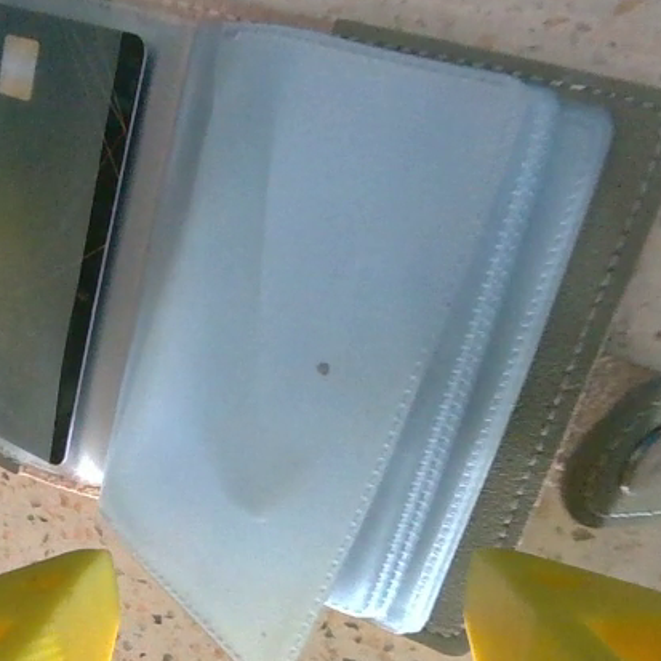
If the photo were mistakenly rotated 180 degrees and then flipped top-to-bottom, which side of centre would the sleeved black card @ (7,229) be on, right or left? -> Right.
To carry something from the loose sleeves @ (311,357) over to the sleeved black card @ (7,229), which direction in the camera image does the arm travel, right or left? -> Left.
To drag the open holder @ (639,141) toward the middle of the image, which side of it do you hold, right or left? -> Left.
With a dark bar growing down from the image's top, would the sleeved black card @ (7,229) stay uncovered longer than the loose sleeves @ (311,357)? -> No.
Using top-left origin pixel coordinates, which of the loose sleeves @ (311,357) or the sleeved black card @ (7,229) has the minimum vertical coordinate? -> The sleeved black card.
